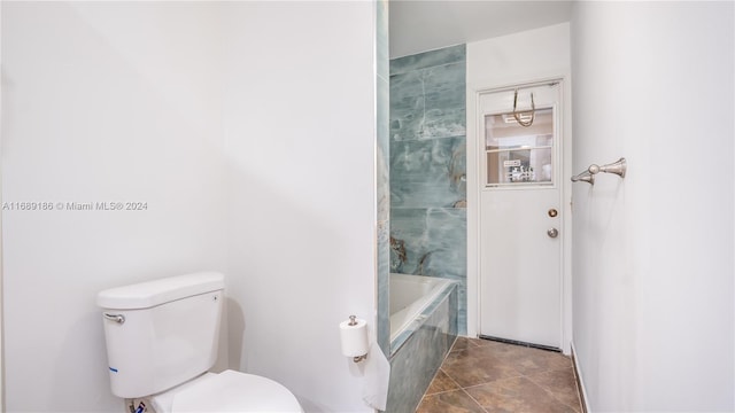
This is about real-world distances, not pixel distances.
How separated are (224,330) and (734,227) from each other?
186 cm

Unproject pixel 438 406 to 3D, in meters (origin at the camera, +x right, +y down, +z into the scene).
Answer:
(0.38, 1.07, 1.77)

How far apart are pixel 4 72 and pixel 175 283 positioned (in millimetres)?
842

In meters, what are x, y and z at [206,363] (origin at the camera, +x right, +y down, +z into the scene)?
(-0.66, 0.64, 1.35)

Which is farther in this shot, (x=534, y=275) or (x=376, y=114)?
(x=534, y=275)

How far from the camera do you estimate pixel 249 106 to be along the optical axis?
1620 millimetres

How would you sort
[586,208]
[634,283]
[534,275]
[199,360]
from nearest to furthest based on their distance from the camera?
[634,283]
[199,360]
[586,208]
[534,275]

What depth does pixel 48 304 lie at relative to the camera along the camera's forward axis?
1.12m

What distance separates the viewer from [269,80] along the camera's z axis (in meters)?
1.57

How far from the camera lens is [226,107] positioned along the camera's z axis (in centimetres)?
167

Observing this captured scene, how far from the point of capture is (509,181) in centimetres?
256

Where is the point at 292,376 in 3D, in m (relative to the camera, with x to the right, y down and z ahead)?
(-0.35, 0.78, 1.52)

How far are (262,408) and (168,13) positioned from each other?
1647 millimetres

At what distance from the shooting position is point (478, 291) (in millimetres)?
2623

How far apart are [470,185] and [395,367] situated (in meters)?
1.60

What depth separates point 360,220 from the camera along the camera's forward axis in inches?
54.0

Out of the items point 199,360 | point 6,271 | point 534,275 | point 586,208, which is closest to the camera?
point 6,271

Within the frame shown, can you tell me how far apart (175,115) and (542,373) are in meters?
2.54

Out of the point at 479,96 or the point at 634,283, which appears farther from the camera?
the point at 479,96

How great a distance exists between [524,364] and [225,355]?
1.88 meters

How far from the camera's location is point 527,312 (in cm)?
249

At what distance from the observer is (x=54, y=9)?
3.66 feet

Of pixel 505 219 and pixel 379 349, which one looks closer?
pixel 379 349
